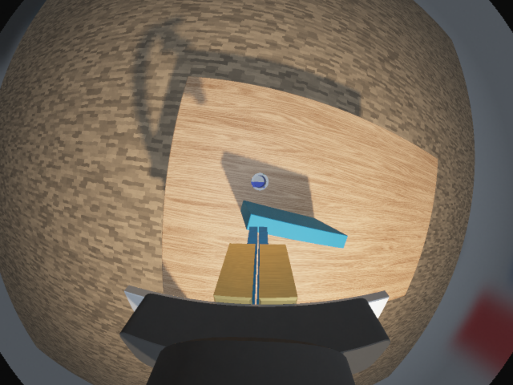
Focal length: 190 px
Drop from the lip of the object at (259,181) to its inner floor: 1.9 cm
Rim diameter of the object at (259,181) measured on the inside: 2.8 cm
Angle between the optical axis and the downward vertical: 10°
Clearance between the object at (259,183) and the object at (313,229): 3.1 cm
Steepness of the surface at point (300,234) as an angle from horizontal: 0°
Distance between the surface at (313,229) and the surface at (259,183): 17.4 cm
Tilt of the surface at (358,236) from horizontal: 0°
